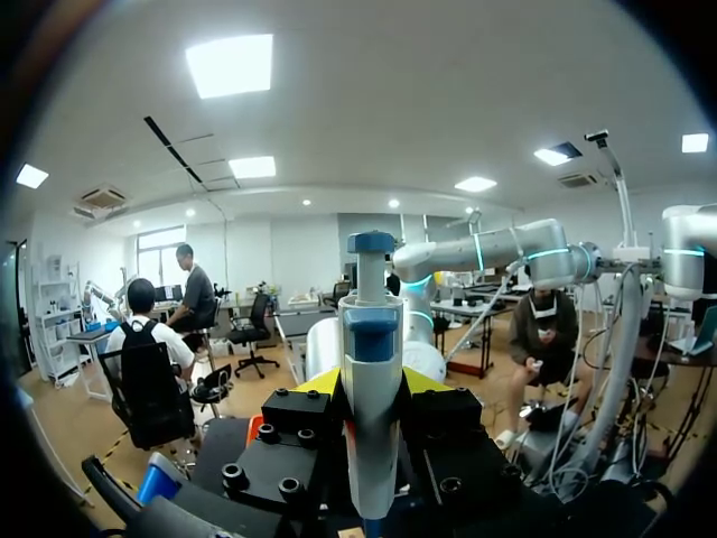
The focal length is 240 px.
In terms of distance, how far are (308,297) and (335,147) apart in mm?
2325

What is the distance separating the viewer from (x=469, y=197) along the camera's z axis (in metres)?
4.705

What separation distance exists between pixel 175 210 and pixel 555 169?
654.2 centimetres

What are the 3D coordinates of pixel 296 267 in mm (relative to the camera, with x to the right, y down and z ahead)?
(-1617, -293, 5075)

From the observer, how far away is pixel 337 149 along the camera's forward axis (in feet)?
8.439

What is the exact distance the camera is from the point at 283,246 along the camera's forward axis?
497.1 cm

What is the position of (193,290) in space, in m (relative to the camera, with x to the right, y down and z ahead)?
(-1.675, 0.097, 1.806)

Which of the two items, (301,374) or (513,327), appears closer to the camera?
(513,327)

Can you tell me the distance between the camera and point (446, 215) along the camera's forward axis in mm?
6315

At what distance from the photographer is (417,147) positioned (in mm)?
2598

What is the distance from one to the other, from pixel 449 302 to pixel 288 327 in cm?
189.2

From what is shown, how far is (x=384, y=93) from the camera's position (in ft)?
5.048

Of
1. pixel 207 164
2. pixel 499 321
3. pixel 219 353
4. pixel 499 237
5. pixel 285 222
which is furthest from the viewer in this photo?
pixel 285 222

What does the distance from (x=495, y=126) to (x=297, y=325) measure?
285.7 cm

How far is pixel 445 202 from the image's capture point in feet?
16.130

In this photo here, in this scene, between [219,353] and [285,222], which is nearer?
[219,353]

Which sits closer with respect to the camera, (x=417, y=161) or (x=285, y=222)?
(x=417, y=161)

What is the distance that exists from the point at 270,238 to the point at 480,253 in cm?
502.3

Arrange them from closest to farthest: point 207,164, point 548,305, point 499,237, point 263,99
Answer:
point 499,237 → point 548,305 → point 263,99 → point 207,164

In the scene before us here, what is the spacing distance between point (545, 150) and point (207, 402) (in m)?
4.494

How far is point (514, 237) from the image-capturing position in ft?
1.717

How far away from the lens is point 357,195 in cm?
423.3

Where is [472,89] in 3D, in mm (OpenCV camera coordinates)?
(860, -1609, 1369)
